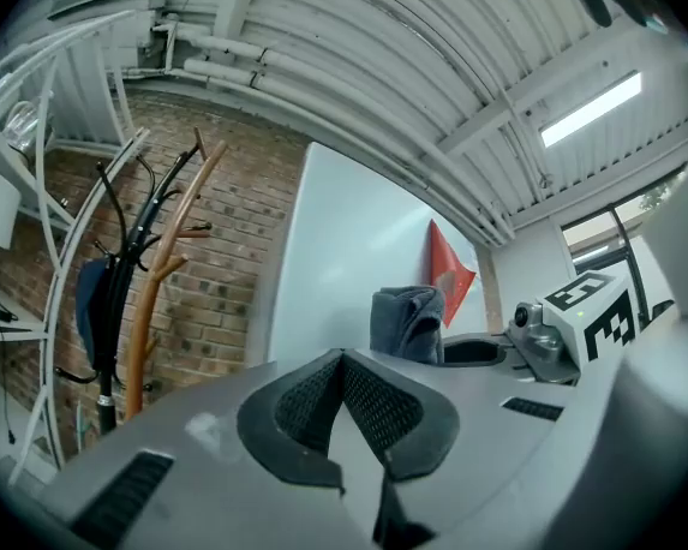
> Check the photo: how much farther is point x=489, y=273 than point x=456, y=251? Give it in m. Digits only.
1.793
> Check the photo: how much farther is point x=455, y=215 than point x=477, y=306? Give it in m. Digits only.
1.464
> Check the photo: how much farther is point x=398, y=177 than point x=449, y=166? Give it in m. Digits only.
0.279
